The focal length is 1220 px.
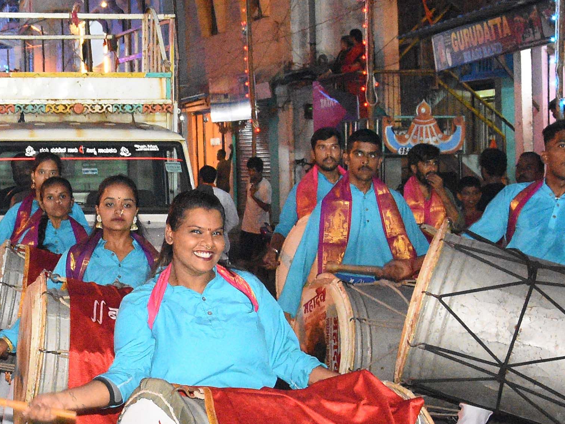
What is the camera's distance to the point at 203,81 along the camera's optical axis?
3561cm

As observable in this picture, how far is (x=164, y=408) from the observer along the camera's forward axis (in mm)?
3716

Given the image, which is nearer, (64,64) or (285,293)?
(285,293)

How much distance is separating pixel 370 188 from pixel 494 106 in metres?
16.4

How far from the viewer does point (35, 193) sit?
861 cm

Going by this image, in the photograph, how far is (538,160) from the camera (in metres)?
13.1

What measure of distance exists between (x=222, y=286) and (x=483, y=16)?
590 inches

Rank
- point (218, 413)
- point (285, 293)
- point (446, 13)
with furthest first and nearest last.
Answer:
point (446, 13) > point (285, 293) > point (218, 413)

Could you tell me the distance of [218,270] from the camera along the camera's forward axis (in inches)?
175

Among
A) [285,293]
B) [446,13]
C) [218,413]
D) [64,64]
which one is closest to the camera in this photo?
[218,413]

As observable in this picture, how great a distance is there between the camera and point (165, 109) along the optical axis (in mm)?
12599

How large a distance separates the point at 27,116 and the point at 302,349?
266 inches

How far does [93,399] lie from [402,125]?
1607 centimetres

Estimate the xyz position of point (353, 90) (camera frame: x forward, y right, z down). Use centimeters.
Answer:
(2538, 141, -245)

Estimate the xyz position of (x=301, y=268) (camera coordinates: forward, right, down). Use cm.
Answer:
(756, 11, 35)

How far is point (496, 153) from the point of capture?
1412 centimetres

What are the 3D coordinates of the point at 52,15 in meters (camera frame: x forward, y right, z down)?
(13.01, -2.47, -2.12)

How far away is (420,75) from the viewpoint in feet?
82.9

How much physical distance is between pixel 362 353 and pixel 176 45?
711cm

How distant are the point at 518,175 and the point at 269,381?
9789 millimetres

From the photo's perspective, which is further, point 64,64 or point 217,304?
point 64,64

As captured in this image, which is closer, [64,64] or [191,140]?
[64,64]

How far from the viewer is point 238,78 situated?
107 ft
